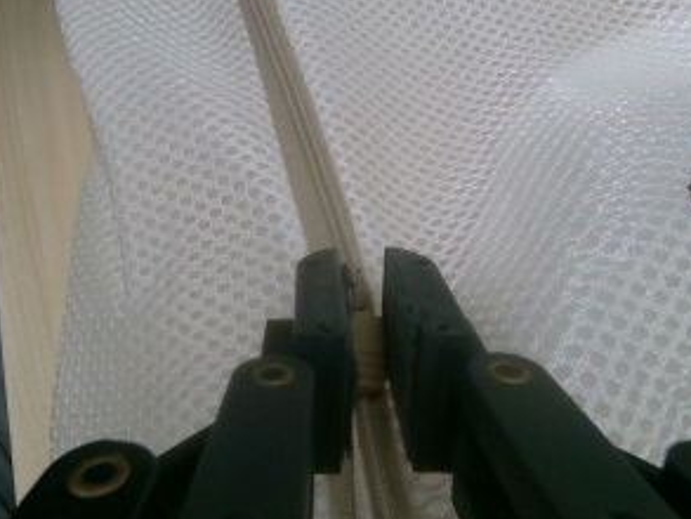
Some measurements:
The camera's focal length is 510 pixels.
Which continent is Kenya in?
Africa
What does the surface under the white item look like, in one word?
Wood
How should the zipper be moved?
Gently, along its track
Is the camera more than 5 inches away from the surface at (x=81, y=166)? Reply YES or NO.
YES.
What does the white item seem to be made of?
It seems to be made of mesh fabric.
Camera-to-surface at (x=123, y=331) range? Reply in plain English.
Roughly 5 inches.
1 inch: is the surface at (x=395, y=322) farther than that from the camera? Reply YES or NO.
YES.
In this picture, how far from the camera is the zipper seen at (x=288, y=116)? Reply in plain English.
About 6 inches from the camera.
